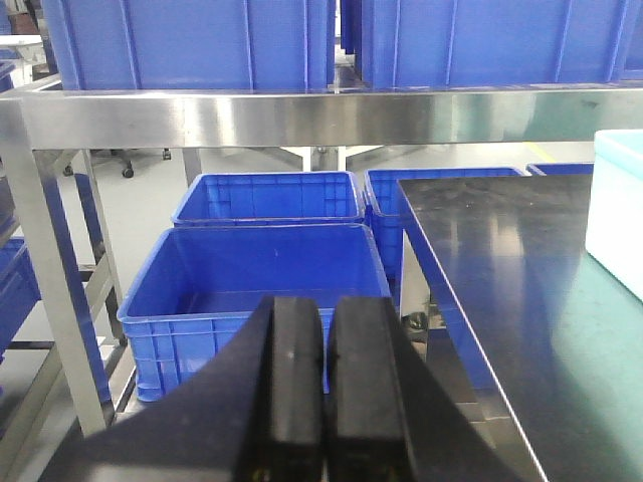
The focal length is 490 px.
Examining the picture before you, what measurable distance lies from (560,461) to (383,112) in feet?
1.331

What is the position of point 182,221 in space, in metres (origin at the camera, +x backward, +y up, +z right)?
(-1.032, -0.004, -0.262)

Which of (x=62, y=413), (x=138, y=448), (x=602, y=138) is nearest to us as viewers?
(x=138, y=448)

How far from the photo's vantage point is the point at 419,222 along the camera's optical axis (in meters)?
0.493

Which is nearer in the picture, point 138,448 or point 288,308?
point 138,448

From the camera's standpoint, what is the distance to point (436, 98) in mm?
564

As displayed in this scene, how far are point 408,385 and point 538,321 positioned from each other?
30.2 cm

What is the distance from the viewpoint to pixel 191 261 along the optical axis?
1039 millimetres

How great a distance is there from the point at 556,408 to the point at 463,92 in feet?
1.250

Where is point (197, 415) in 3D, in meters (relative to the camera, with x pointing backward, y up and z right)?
(-0.070, -0.027, -0.016)

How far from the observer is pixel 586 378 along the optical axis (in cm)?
29.7

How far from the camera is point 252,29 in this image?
22.35 inches

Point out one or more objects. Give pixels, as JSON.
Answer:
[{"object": "blue crates", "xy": [201, 352]}]

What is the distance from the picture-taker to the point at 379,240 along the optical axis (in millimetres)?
1029

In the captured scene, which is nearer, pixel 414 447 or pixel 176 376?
pixel 414 447

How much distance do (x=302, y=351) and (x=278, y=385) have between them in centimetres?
1.0

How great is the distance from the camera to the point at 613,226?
38.5cm

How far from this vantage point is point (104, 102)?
0.552 m
